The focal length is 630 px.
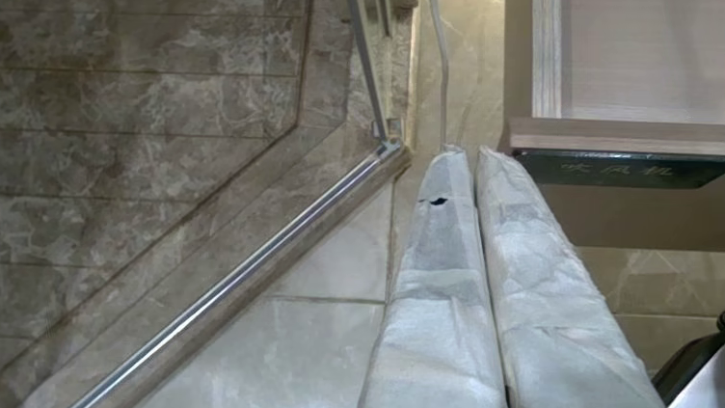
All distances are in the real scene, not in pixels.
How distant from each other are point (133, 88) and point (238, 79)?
122 millimetres

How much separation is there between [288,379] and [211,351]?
0.291 ft

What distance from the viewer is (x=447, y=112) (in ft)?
2.40

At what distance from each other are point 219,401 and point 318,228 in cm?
20.9

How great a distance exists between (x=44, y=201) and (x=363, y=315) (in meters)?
0.38

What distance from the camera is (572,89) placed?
0.46 meters

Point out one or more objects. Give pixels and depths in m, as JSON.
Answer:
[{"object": "black label", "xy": [623, 168], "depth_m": 0.266}]

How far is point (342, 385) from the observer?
0.66 metres

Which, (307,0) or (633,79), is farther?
(307,0)

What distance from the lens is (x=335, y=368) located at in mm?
668

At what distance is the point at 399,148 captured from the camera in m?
0.69

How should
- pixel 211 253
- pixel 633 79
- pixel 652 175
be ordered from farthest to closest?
pixel 211 253 > pixel 633 79 > pixel 652 175

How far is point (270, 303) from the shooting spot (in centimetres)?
69.0

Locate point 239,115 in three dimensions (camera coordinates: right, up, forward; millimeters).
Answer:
(-139, 102, 730)

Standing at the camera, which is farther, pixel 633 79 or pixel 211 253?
pixel 211 253

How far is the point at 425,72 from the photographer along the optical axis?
2.451 feet

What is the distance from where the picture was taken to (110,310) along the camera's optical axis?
689mm

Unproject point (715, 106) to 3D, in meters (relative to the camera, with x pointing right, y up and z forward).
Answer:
(0.267, 0.074, 0.450)
